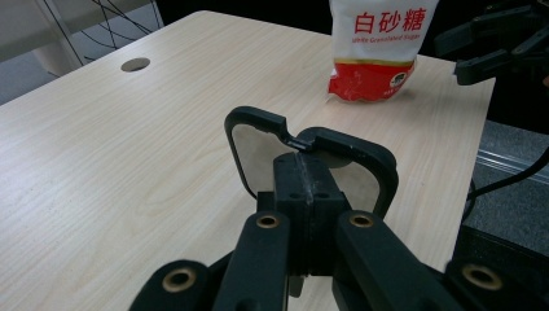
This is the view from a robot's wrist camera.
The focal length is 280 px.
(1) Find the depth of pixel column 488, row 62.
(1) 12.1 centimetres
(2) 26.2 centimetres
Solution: (2)
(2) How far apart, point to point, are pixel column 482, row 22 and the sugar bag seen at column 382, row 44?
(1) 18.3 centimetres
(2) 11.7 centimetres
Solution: (2)
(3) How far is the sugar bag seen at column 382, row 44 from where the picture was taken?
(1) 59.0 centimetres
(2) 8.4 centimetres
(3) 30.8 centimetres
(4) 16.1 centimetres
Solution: (3)
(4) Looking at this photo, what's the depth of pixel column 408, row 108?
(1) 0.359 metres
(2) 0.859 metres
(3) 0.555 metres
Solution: (1)
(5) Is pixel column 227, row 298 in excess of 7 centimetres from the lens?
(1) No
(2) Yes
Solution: (1)
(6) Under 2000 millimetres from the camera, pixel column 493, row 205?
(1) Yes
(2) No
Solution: (1)
